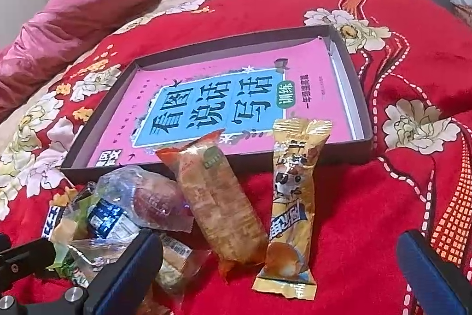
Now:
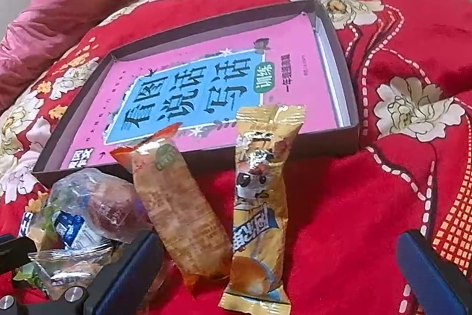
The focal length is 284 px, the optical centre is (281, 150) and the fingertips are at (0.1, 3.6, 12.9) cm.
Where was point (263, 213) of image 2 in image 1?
[296, 207]
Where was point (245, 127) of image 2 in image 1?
[281, 136]
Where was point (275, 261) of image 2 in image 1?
[305, 247]
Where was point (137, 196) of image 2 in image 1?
[183, 191]
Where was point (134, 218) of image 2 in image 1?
[177, 211]
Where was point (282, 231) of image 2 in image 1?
[310, 223]
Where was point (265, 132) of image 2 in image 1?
[299, 141]
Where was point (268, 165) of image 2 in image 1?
[302, 167]
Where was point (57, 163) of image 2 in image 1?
[84, 161]
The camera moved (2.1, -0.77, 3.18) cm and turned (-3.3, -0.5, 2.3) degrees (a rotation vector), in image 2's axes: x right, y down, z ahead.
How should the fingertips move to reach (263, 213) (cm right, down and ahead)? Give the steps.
Match in image 1: (296, 207)
Lens distortion: small
With the camera's turn undone = (296, 207) rotated by (3.3, 0.5, -2.3) degrees = (300, 190)
Shift in x = 300 − 263 = 37 px
Pixels from centre = 300 − 281 = 19 px
Depth = (focal length × move right − pixels from centre × move ahead) ÷ shift = (284 × 2.1 − 19 × 3.18) ÷ 37 = (596.4 − 60.42) ÷ 37 = 535.98 ÷ 37 = 14.5 cm
Right of the camera = (x − centre x) × depth ÷ focal length = (263 − 281) × 14.5 ÷ 284 = -0.9 cm
Down from the camera = (y − centre y) × depth ÷ focal length = (213 − 150) × 14.5 ÷ 284 = 3.2 cm
From the fingertips = (right, down, depth) − fingertips = (-0.9, 3.2, 14.5) − (0.1, 3.6, 12.9) = (-1.0, -0.4, 1.6) cm
Between the fingers? no
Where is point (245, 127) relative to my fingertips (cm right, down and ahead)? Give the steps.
Match in image 1: (281, 136)
Lens distortion: small
With the camera's turn undone = (281, 136) rotated by (3.3, 0.5, -2.3) degrees = (283, 120)
Shift in x = 283 − 245 = 38 px
Pixels from centre = 283 − 281 = 2 px
Depth = (focal length × move right − pixels from centre × move ahead) ÷ shift = (284 × 2.1 − 2 × 3.18) ÷ 38 = (596.4 − 6.36) ÷ 38 = 590.04 ÷ 38 = 15.5 cm
Right of the camera = (x − centre x) × depth ÷ focal length = (245 − 281) × 15.5 ÷ 284 = -2.0 cm
Down from the camera = (y − centre y) × depth ÷ focal length = (127 − 150) × 15.5 ÷ 284 = -1.3 cm
From the fingertips = (right, down, depth) − fingertips = (-2.0, -1.3, 15.5) − (0.1, 3.6, 12.9) = (-2.1, -4.9, 2.6) cm
Between the fingers? no
